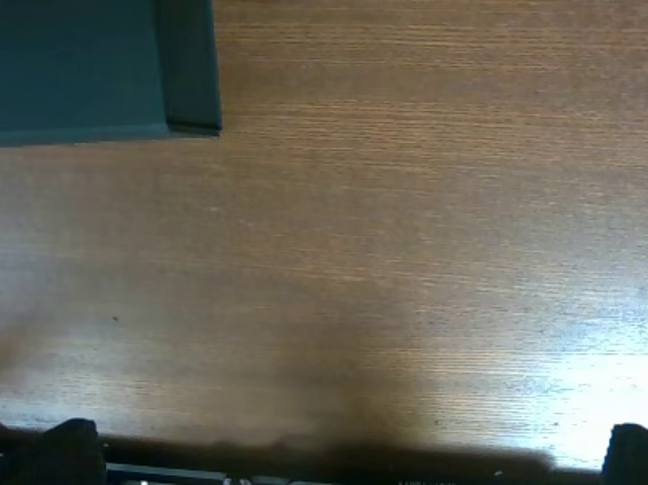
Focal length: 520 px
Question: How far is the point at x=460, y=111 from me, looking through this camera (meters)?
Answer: About 0.326 m

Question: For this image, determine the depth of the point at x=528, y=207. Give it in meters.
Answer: About 0.330 m

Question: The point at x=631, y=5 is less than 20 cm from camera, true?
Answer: No

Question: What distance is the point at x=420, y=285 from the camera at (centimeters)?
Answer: About 35.0 cm

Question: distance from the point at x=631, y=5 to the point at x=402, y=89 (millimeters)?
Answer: About 142 mm

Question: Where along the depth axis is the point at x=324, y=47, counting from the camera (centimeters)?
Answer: About 33.2 cm

